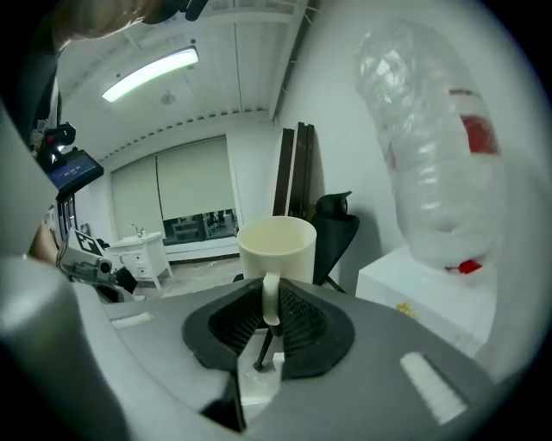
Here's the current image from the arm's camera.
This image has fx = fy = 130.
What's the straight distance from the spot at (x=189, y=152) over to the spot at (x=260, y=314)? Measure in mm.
3078
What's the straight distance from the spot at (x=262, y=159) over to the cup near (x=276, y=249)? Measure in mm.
2552
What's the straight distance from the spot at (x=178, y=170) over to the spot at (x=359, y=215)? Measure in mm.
3053
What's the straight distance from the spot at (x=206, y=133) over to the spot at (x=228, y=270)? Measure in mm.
2659
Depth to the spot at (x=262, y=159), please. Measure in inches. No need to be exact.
95
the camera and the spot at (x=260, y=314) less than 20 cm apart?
yes
